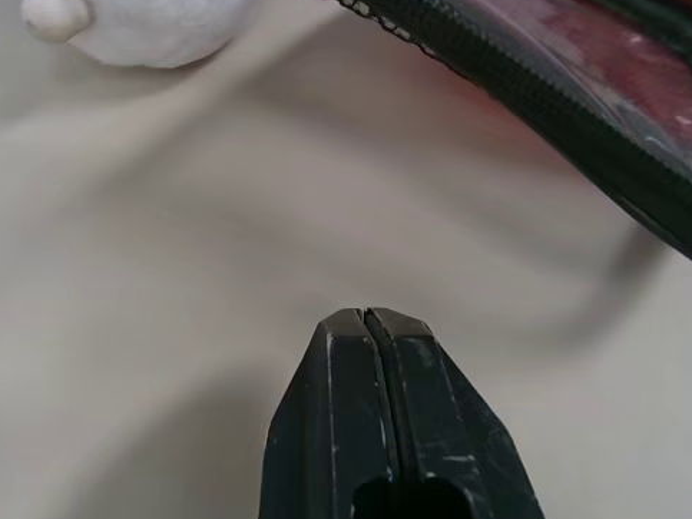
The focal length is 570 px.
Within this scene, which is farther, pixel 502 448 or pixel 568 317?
pixel 568 317

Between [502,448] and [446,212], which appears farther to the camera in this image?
[446,212]

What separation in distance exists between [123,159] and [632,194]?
13.2 cm

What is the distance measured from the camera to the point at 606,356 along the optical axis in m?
0.136

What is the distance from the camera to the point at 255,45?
0.643ft

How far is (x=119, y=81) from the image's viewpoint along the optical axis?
0.181 m

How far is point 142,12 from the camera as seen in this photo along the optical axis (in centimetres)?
16.3

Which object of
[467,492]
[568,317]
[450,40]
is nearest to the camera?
[467,492]

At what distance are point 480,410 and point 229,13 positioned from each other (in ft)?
0.508

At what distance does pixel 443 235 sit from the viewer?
15.0 centimetres

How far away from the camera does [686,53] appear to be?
0.162 meters

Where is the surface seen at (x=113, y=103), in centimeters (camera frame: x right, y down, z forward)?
(-7.3, -4.9, 17.6)

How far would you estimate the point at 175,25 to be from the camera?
16.9 cm

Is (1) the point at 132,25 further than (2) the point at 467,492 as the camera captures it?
Yes

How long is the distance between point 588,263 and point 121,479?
0.399ft

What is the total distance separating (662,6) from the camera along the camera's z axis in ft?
0.567

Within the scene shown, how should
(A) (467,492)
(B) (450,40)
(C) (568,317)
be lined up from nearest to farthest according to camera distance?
(A) (467,492) < (B) (450,40) < (C) (568,317)

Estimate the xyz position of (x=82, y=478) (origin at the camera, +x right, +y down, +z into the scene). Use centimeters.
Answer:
(-4.8, 4.0, 9.9)

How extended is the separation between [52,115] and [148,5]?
45 mm

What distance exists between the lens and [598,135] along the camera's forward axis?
92mm

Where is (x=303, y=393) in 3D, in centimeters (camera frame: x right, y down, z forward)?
(-0.6, 1.7, 7.1)
